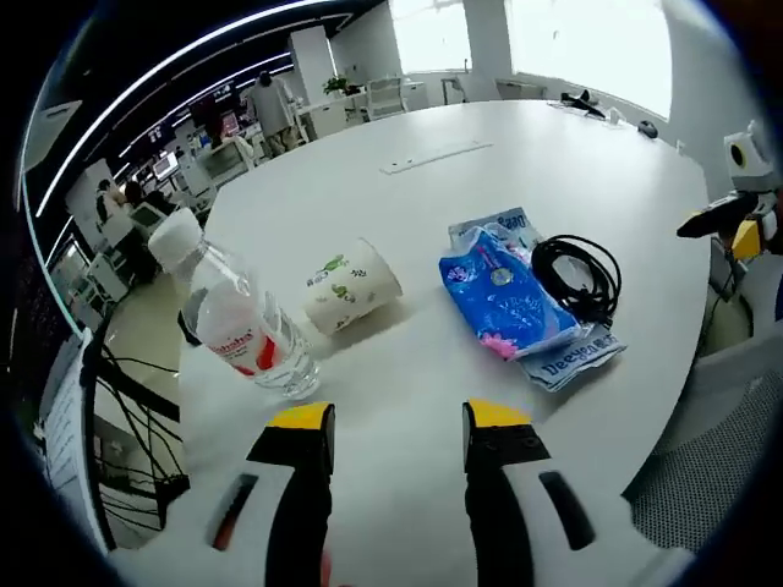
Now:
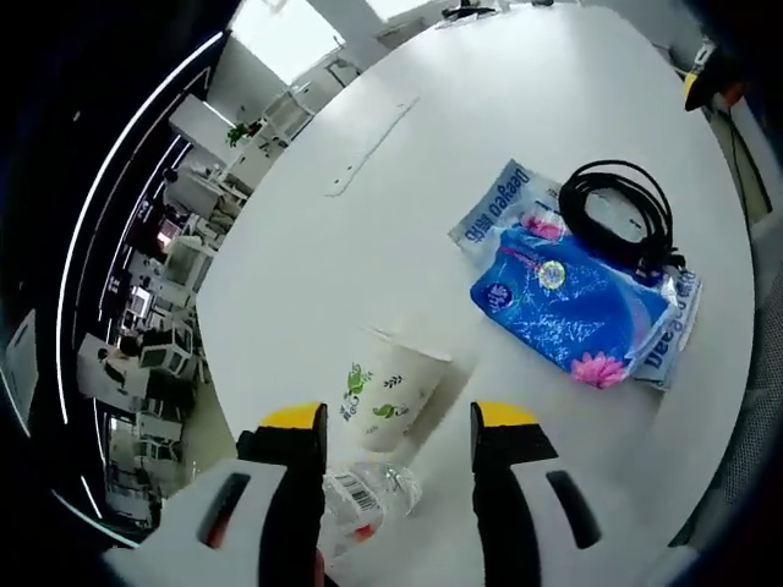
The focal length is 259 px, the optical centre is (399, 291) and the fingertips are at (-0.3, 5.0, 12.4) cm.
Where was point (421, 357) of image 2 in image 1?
[388, 271]
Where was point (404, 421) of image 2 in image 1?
[346, 309]
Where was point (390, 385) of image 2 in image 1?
[355, 275]
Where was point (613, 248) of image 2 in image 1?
[555, 286]
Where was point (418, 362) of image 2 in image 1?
[384, 273]
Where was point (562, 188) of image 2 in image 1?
[542, 242]
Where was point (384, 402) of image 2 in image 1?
[343, 284]
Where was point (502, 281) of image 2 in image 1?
[465, 266]
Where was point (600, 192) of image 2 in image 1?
[572, 259]
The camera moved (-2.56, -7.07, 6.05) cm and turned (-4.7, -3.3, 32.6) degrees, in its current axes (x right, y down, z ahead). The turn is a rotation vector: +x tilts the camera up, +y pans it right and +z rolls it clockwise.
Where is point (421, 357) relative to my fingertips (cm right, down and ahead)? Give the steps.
In image 1: (388, 271)
Lens distortion: small
Corrected for the turn = (388, 271) rotated by (4.7, 3.3, -32.6) degrees = (387, 256)
Shift in y = 256 − 357 = -101 px
Pixels from centre = 256 − 291 = -35 px
Depth = (focal length × move down − pixels from centre × move ahead) ÷ shift = (259 × (-7.07) − (-35) × 6.05) ÷ (-101) = (-1831.13 − (-211.75)) ÷ (-101) = -1619.38 ÷ (-101) = 16.0 cm
Right of the camera = (x − centre x) × depth ÷ focal length = (421 − 399) × 16.0 ÷ 259 = 1.4 cm
Down from the camera = (y − centre y) × depth ÷ focal length = (357 − 291) × 16.0 ÷ 259 = 4.1 cm
Offset = (right, down, depth) − fingertips = (1.4, 4.1, 16.0) − (-0.3, 5.0, 12.4) = (1.7, -0.9, 3.6) cm
Between the fingers? no
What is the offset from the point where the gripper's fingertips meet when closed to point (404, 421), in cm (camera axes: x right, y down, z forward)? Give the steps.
In image 1: (346, 309)
Lens distortion: too large to triangulate
Depth ≈ 15.8 cm
Right of the camera ≈ 0.3 cm
Down from the camera ≈ 8.7 cm
Offset = (right, down, depth) − fingertips = (0.3, 8.7, 15.8) − (-0.3, 5.0, 12.4) = (0.6, 3.7, 3.4) cm
Between the fingers? no
